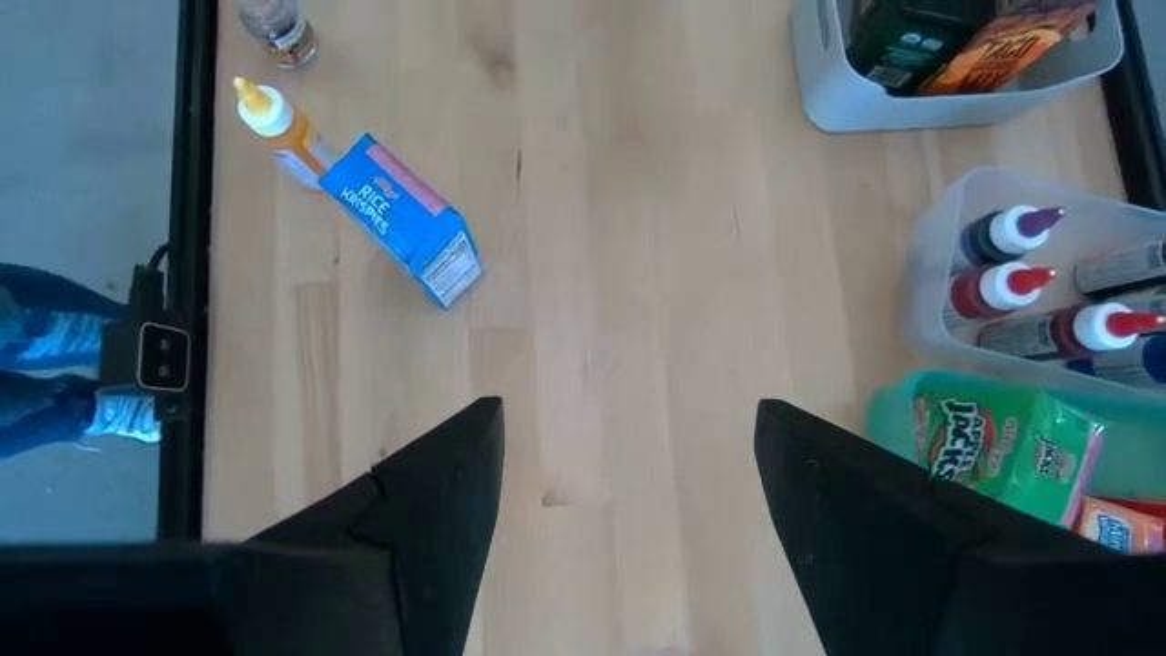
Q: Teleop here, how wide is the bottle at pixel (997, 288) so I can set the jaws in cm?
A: 3.0
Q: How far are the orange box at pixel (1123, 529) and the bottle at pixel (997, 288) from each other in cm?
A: 14.0
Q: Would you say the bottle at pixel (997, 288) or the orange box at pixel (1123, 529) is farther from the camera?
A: bottle
